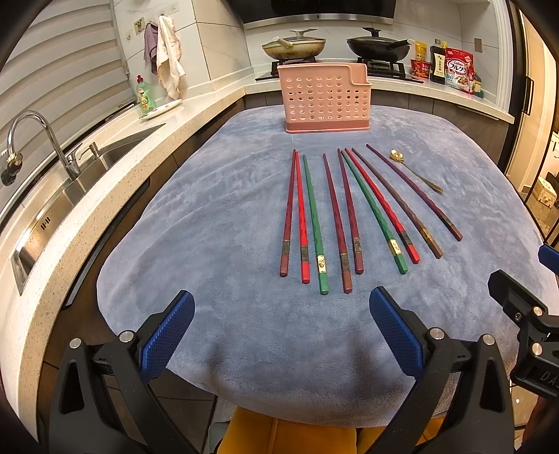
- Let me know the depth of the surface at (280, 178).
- 12.1 inches
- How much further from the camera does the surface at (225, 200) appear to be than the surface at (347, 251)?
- 3.1 inches
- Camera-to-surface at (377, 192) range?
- 10.2 inches
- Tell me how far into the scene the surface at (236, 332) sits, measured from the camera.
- 6.6 inches
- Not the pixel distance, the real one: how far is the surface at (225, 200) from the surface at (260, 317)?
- 6.7 inches
